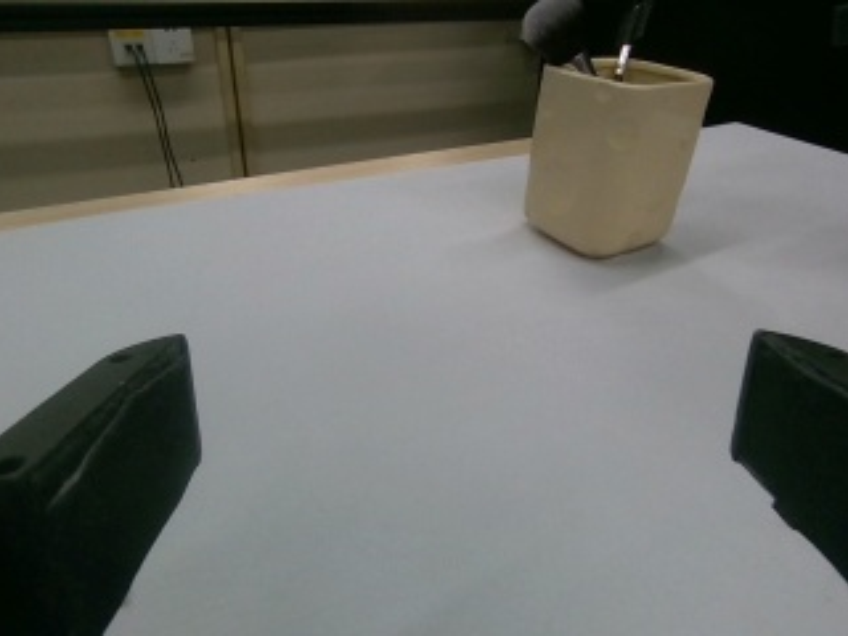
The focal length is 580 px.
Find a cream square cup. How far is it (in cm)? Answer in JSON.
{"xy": [616, 128], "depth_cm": 32.0}
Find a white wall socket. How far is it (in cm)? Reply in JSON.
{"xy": [168, 43], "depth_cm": 126.8}
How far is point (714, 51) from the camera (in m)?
0.983
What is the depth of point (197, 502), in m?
0.200
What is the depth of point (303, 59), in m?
1.476
